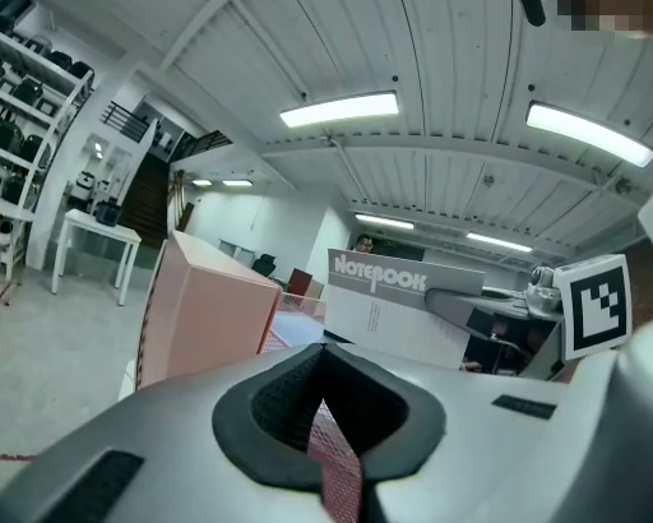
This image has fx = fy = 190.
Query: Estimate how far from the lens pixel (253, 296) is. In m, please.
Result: 0.111 m
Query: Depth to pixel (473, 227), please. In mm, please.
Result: 3059 mm
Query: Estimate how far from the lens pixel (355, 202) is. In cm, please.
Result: 419.6 cm
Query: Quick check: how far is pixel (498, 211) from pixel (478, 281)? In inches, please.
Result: 140.6 in
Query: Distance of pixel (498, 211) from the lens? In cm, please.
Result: 245.5 cm
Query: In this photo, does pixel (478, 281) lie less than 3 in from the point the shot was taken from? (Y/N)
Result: N
